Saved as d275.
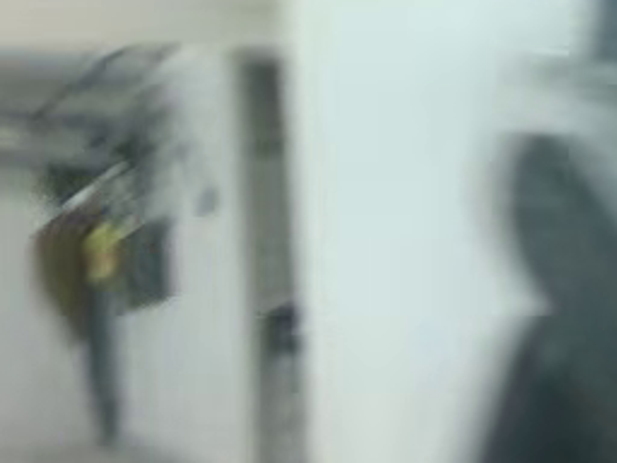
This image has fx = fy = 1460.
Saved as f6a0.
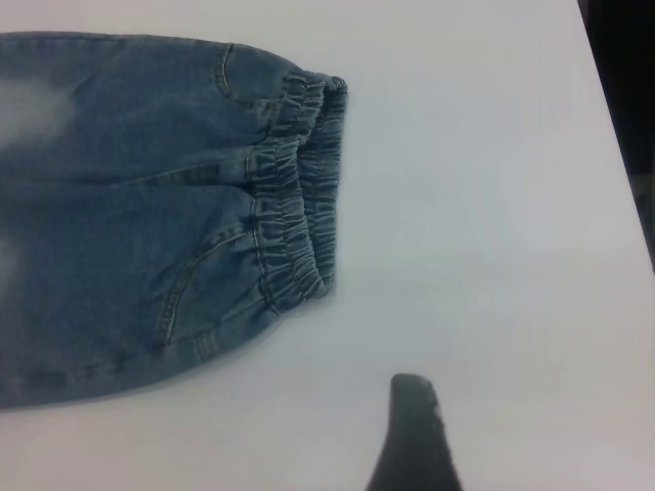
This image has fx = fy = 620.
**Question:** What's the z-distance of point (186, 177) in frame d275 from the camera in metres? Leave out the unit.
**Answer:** 2.06

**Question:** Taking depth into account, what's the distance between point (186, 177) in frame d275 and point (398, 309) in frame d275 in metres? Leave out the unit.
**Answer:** 1.31

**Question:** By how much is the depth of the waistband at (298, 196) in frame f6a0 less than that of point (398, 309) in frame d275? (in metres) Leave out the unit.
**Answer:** 0.28

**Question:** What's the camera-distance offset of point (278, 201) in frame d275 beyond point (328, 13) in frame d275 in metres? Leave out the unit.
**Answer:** 0.96

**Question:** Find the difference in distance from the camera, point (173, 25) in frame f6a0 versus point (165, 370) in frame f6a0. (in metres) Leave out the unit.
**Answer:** 0.21

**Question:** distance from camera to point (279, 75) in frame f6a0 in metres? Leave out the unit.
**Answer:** 0.57

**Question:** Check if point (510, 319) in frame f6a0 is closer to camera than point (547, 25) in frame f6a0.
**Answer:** Yep.

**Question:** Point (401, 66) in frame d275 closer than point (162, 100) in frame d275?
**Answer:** Yep.

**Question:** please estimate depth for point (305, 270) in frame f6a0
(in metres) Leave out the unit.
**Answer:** 0.45

